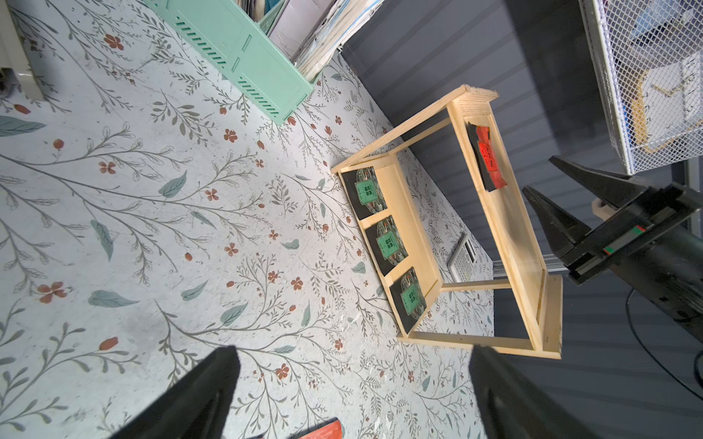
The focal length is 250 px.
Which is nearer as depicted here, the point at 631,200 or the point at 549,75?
the point at 631,200

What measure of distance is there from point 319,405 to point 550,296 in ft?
1.194

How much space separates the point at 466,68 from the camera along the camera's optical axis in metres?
0.489

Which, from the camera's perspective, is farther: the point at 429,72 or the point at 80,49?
the point at 429,72

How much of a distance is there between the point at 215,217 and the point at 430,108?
0.898 ft

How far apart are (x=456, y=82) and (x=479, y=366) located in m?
0.556

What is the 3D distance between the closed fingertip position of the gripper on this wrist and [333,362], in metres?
0.281

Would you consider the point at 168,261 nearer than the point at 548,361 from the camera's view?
Yes

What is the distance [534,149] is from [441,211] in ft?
0.800

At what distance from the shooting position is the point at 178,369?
0.227 meters

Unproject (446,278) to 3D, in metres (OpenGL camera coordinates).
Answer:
(0.237, -0.137, -0.610)

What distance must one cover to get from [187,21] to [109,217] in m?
0.218

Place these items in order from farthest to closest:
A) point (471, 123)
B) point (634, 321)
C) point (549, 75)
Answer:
point (634, 321)
point (549, 75)
point (471, 123)

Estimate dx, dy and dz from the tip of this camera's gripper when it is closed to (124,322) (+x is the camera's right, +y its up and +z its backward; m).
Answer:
(-0.194, -0.033, -0.116)

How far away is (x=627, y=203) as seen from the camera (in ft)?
0.731

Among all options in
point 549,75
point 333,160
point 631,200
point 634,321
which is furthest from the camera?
point 634,321

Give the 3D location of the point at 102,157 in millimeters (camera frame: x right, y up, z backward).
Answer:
(-228, 53, -226)

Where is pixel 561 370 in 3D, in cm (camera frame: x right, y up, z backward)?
(54.2, -36.6, -63.4)

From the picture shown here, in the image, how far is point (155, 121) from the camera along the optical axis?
10.32 inches

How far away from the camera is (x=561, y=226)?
25.8 cm

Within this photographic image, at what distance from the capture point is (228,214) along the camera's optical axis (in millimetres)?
291

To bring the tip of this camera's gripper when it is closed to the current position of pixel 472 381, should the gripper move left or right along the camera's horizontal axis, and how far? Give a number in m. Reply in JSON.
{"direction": "right", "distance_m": 0.047}

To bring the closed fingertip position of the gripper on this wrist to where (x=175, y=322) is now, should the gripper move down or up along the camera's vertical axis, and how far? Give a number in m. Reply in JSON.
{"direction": "down", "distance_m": 0.041}

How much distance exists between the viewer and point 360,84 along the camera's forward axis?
1.808 ft

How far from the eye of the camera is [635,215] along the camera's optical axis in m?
0.201

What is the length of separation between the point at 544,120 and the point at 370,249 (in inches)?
18.12

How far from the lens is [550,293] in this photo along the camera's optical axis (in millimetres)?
375
